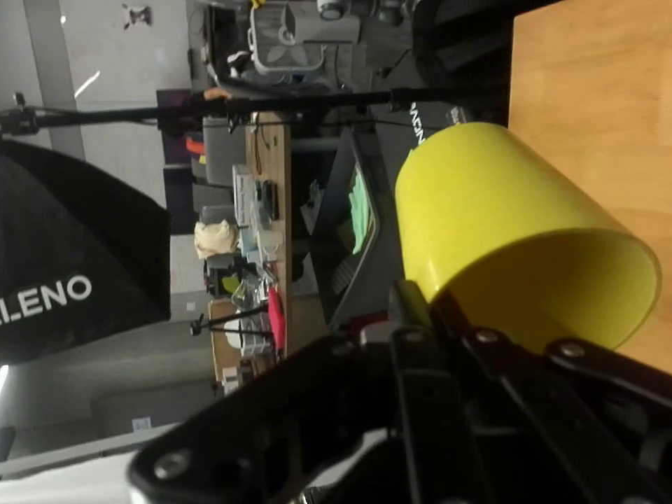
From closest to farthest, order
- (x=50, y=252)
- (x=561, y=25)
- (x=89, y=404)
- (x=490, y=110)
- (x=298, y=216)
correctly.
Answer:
(x=561, y=25), (x=50, y=252), (x=490, y=110), (x=298, y=216), (x=89, y=404)

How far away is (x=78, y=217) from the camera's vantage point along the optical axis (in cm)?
75.5

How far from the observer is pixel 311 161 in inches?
105.09

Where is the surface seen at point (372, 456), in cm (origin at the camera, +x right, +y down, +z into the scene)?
(0.6, 3.6, 9.2)

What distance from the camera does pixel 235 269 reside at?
10.761ft

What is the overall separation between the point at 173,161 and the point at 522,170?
557.6 cm

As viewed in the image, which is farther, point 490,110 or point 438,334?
point 490,110

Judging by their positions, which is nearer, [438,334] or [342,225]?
[438,334]

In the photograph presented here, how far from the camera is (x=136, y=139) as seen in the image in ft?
18.057

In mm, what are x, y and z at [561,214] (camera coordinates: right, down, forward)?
(62, -10, 143)

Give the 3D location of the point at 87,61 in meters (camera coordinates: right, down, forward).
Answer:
(-2.587, -1.991, 5.317)

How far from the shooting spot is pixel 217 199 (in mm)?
4016

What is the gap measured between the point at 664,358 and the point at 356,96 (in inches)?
25.60

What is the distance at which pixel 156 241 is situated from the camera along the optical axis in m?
0.930

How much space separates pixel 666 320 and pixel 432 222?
400 mm

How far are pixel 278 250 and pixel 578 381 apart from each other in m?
2.365

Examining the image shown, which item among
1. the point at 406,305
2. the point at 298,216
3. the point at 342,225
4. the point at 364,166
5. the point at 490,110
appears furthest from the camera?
the point at 298,216

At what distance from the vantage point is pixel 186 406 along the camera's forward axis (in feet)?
20.939

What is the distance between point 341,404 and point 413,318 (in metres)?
0.033

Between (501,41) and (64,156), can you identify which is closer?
(64,156)

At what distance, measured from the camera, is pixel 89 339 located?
77.3 centimetres

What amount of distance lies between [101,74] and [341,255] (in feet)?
13.871

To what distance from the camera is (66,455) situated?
5.567 feet
